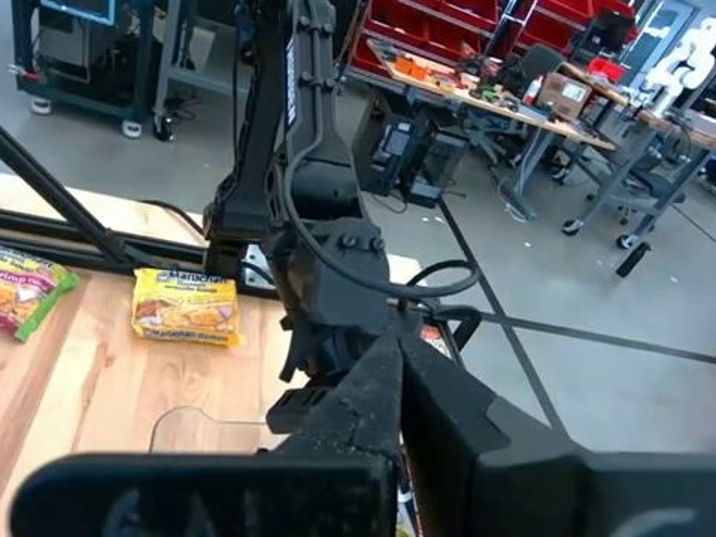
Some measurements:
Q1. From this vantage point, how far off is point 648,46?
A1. 4.713 m.

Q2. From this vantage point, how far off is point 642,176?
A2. 4.233 m.

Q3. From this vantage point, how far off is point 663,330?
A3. 3.070 m.

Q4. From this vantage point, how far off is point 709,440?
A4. 2.337 m.

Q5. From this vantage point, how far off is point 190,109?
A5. 3.068 m.

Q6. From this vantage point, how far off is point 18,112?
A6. 2.367 m.

